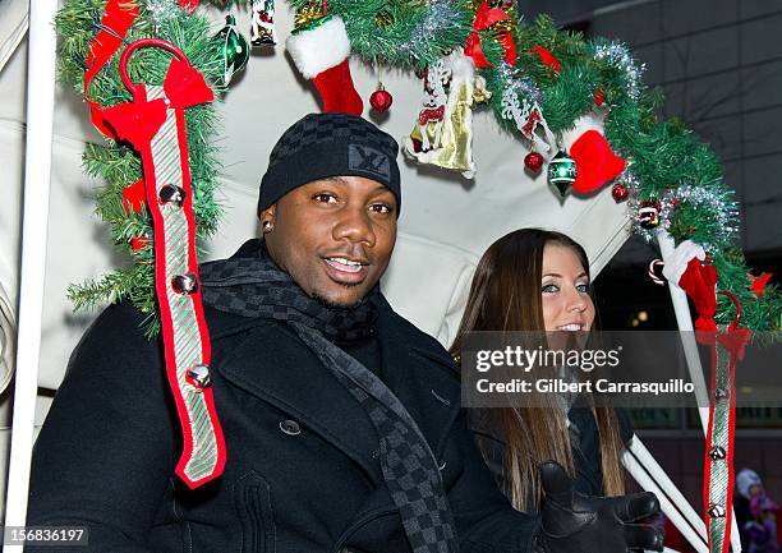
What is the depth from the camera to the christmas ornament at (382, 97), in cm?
242.6
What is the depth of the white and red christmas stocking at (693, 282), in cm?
295.5
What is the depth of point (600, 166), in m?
2.92
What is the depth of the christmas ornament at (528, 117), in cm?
269.9
